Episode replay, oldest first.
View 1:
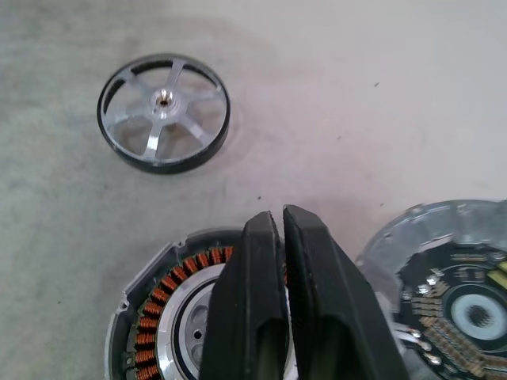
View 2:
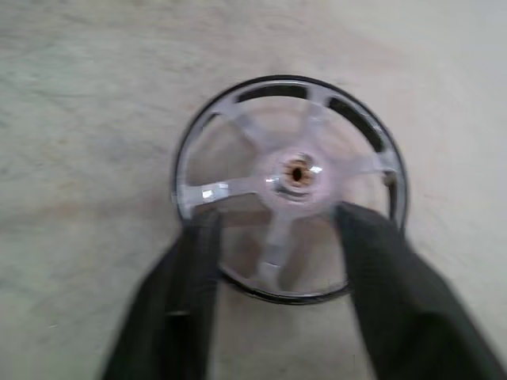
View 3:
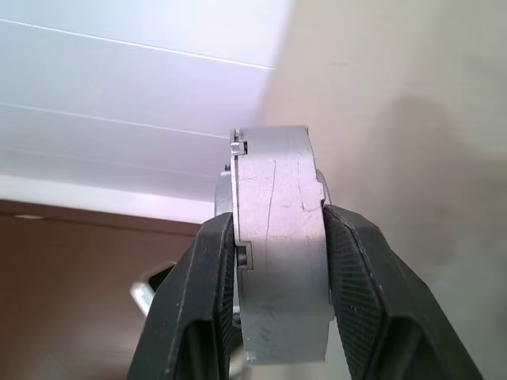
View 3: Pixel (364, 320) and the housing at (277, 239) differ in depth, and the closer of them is pixel (364, 320).
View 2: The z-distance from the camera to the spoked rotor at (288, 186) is 4 inches.
